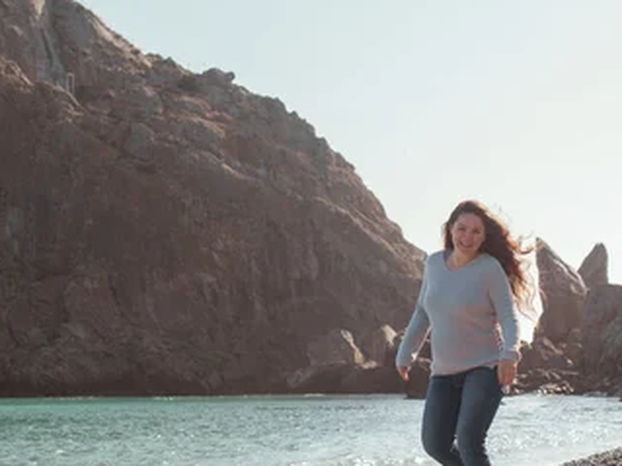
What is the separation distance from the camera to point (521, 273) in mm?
8239

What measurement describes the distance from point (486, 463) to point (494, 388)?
68cm

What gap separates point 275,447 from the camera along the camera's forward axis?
975 inches

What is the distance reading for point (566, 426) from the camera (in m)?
33.6

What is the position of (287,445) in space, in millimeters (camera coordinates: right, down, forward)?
(-629, 5761, 25417)

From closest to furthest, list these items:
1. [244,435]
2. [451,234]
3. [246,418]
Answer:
[451,234]
[244,435]
[246,418]

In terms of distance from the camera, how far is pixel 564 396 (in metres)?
71.8

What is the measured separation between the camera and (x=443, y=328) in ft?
26.2

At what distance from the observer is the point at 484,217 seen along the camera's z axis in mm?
8199

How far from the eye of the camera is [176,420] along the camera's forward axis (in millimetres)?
45215

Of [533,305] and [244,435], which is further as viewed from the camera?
[244,435]

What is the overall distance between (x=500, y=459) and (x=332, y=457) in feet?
12.2

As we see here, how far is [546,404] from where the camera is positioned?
57.6 metres

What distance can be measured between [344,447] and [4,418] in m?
29.8

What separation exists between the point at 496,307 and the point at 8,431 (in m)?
31.0

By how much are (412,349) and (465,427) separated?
0.94m

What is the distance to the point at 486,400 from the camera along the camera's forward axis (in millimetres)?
7687

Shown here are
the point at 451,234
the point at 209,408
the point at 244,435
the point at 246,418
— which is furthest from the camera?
the point at 209,408

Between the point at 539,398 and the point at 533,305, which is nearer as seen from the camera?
the point at 533,305

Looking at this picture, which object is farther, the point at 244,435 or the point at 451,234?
the point at 244,435

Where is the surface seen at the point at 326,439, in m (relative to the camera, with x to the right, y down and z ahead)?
(0.47, 6.14, 27.82)

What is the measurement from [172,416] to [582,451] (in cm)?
3197

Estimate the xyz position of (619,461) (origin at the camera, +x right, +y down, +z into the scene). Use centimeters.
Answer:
(441, 326, 1320)
